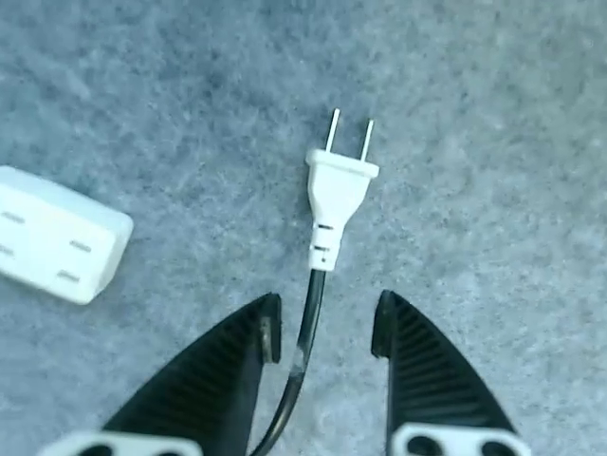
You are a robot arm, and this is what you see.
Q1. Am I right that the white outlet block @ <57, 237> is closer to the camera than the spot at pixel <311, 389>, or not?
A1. yes

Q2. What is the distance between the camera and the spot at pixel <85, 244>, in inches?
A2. I'd say 5.5 in.

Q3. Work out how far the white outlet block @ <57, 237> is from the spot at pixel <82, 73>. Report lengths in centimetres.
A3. My estimate is 5.4 cm.

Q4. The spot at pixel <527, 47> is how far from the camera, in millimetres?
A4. It's roughly 140 mm from the lens.

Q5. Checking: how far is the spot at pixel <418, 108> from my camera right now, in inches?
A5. Looks like 5.7 in.

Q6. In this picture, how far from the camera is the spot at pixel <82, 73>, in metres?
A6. The depth is 0.140 m.

